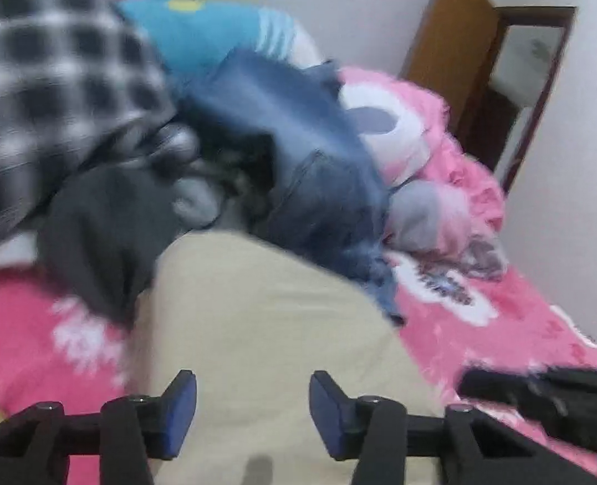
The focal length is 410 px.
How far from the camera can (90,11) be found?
316 mm

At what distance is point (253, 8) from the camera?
0.689m

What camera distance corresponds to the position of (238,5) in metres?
0.666

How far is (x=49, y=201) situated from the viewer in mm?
292

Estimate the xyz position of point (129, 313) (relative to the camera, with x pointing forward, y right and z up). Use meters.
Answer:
(0.281, -0.123, -0.051)

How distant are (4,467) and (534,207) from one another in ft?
8.089

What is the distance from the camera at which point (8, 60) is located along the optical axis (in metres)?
0.245

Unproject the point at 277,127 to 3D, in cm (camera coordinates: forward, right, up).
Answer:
(39.9, -1.9, 11.4)

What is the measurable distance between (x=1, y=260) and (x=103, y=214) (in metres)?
0.088

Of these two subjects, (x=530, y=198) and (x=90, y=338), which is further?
(x=530, y=198)

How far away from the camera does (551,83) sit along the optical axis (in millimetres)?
2069

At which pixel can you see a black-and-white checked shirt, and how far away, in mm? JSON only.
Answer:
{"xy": [27, 98], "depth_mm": 258}

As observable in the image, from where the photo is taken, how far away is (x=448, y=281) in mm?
755

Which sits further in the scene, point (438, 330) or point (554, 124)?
point (554, 124)

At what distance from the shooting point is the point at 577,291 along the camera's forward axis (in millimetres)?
1661

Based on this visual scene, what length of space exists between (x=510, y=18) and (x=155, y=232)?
3.305 m

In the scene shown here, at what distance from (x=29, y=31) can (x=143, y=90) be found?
13.8 centimetres

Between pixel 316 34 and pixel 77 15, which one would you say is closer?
pixel 77 15

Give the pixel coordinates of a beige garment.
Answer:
[271,326]
